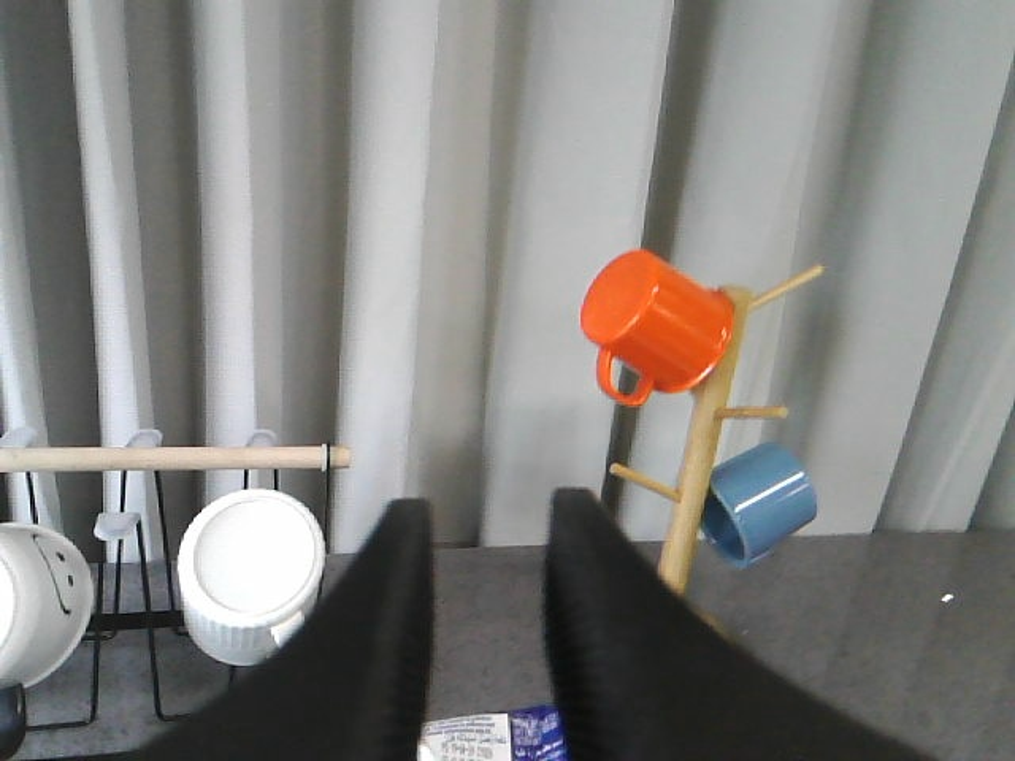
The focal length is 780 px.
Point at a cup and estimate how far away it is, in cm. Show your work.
Pixel: (251, 547)
Opposite edges: (180, 577), (321, 577)
Size in pixels = 321 - 180 = 141 px
Physical size ~ 7.0 cm
Depth = focal length * physical size / size in pixels = 780 * 7.0 / 141 = 38.7 cm
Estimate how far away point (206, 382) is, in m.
0.59
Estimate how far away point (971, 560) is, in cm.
77.5
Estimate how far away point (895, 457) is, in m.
0.72
